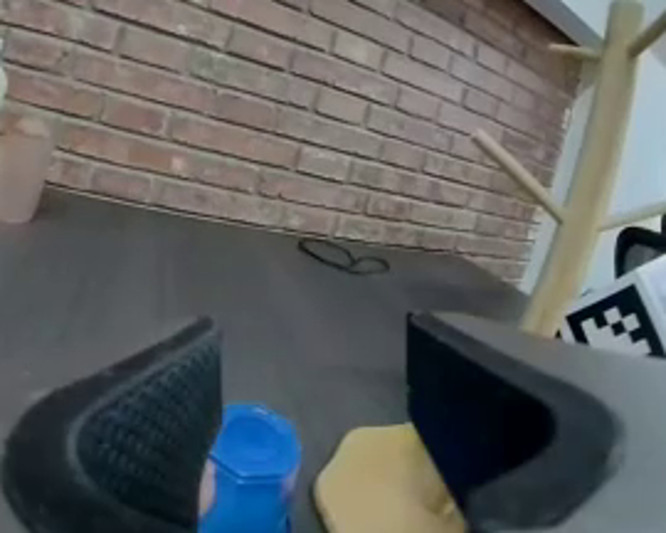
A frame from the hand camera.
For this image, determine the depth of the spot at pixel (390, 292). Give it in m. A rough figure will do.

0.62 m

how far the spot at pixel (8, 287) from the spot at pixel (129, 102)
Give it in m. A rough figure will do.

0.37 m

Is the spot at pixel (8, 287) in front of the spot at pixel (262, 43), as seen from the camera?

Yes

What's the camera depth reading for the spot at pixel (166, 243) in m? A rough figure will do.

0.52 m

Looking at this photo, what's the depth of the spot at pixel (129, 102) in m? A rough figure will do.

0.51 m

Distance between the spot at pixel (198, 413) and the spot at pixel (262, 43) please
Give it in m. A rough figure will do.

0.62 m

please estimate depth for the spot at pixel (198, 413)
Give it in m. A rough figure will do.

0.11 m

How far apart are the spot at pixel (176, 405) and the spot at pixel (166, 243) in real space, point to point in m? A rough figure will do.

0.47 m

